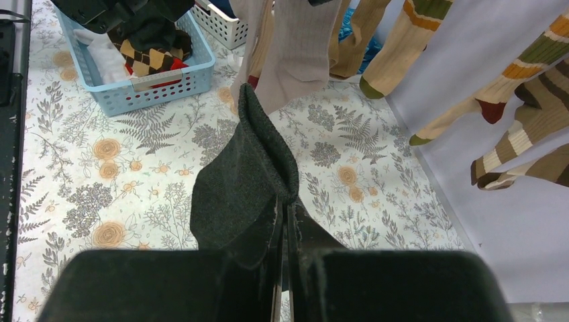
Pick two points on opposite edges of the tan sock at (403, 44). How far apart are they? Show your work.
Physical size: about 6.7 cm
Edges: (388, 35), (419, 54)
Apparent size = sqrt((419 - 388)^2 + (54 - 35)^2) = 36 px
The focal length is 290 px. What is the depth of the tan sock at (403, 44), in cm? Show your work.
Distance = focal length * physical size / apparent size = 290 * 6.7 / 36 = 54.0 cm
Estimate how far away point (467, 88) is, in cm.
53.0
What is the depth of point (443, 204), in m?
0.591
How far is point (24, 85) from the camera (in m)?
0.502
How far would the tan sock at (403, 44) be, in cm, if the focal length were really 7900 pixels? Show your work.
Distance = focal length * physical size / apparent size = 7900 * 6.7 / 36 = 1470.3 cm
